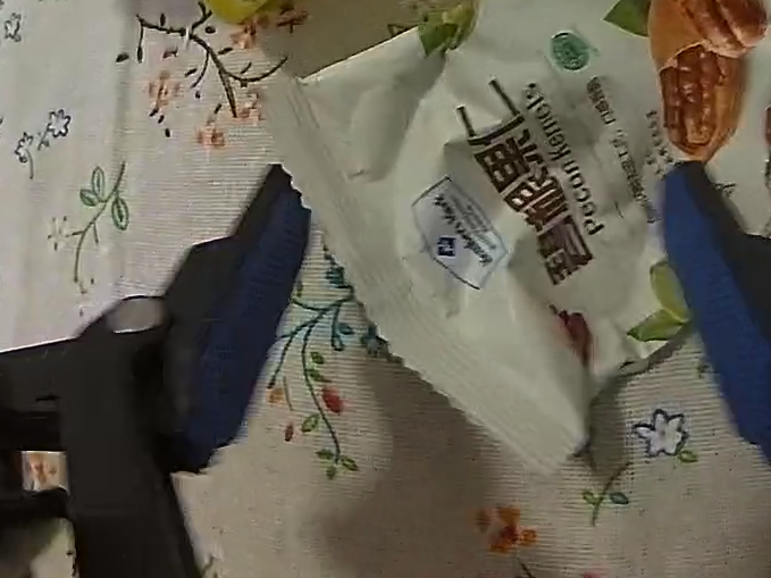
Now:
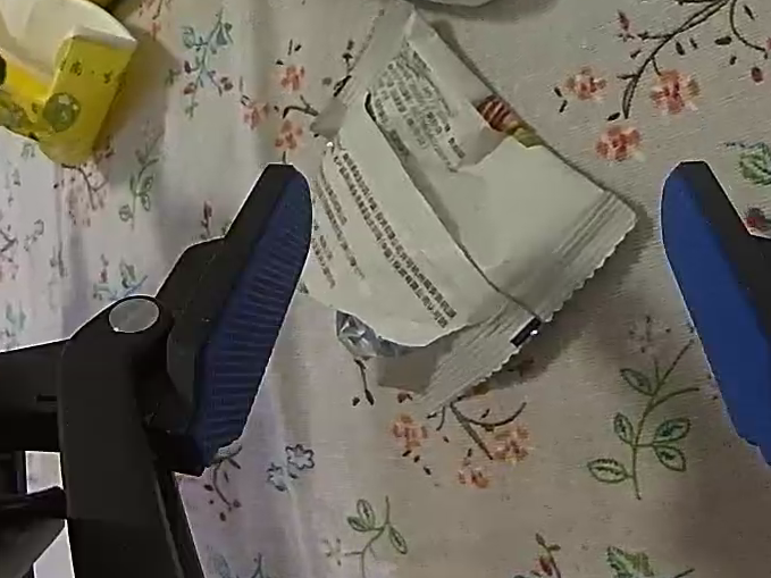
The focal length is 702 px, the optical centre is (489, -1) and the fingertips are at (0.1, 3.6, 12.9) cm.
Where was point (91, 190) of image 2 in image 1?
[228, 78]
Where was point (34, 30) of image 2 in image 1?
out of view
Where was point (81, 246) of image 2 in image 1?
[168, 177]
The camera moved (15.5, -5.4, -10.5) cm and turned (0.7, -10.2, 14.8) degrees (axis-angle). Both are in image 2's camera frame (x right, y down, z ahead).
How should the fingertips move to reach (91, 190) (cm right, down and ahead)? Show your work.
In image 1: (228, 78)
Lens distortion: too large to triangulate
Estimated depth ~ 27.3 cm
Right of the camera ~ -18.1 cm
Down from the camera ~ 8.7 cm
From the fingertips = (right, down, depth) - fingertips = (-18.1, 8.7, 27.3) - (0.1, 3.6, 12.9) = (-18.2, 5.1, 14.4) cm
Would the fingertips close on that exact spot? no
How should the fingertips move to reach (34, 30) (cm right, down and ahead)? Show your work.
In image 1: out of view, so can't triangulate
Estimated depth ~ 28.0 cm
Right of the camera ~ -21.4 cm
Down from the camera ~ 1.4 cm
From the fingertips = (right, down, depth) - fingertips = (-21.4, 1.4, 28.0) - (0.1, 3.6, 12.9) = (-21.5, -2.2, 15.1) cm
Would the fingertips close on that exact spot? no
